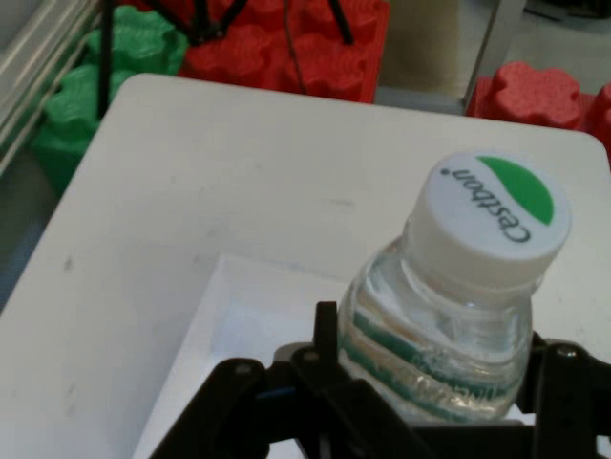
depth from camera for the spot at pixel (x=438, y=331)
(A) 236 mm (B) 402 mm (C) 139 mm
(C) 139 mm
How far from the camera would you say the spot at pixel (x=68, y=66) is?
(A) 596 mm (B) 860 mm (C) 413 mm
(B) 860 mm
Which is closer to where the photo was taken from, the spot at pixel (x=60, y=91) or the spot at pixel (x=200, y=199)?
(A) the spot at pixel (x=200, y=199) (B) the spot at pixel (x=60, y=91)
(A) the spot at pixel (x=200, y=199)
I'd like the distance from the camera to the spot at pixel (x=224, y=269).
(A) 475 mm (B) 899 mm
(A) 475 mm
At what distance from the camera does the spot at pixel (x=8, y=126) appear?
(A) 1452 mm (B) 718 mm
(B) 718 mm
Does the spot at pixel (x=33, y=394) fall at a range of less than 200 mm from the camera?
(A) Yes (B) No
(B) No
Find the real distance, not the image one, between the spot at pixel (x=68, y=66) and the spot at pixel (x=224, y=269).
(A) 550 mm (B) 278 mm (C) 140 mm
(A) 550 mm
